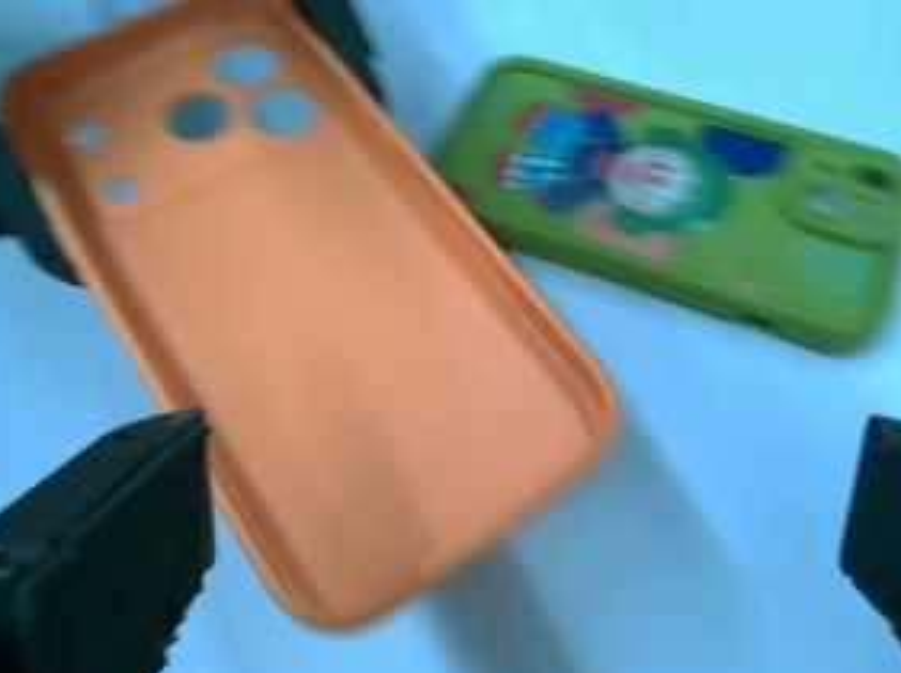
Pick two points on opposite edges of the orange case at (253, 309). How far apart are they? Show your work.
Real size ≈ 7.7 cm
Opposite edges: (141, 377), (449, 192)
Size in pixels = √((449 - 141)² + (377 - 192)²) = 359 px
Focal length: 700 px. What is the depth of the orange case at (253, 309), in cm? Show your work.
Depth = focal length · real size / size in pixels = 700 · 7.7 / 359 = 15.0 cm
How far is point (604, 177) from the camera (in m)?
0.229
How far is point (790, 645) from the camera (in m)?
0.173
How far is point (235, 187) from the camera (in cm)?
16.8
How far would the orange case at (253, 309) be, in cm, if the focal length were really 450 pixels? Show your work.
Depth = focal length · real size / size in pixels = 450 · 7.7 / 359 = 9.7 cm
